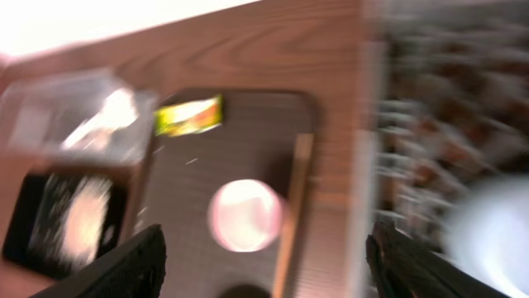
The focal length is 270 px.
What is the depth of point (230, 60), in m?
0.468
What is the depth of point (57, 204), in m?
0.554
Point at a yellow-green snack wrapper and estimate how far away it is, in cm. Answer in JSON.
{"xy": [192, 117], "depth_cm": 45.3}
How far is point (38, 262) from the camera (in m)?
0.533
